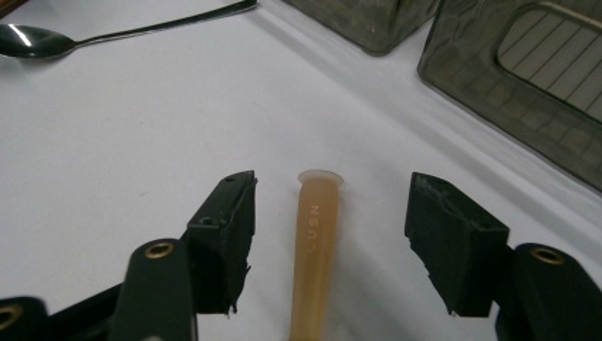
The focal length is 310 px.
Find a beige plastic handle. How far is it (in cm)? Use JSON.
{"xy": [318, 195], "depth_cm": 13.3}
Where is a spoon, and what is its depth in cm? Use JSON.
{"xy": [27, 41], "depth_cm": 20.4}
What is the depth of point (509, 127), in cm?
15.1
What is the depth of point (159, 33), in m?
0.219
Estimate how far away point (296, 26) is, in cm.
20.9
